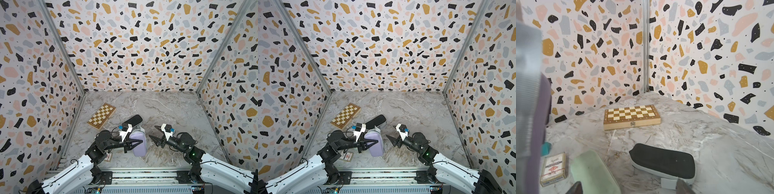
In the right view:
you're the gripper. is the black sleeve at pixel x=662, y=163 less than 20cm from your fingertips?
No

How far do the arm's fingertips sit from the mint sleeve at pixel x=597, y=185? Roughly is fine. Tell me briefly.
Straight-line range from the fingertips to the mint sleeve at pixel x=597, y=185: 24cm.

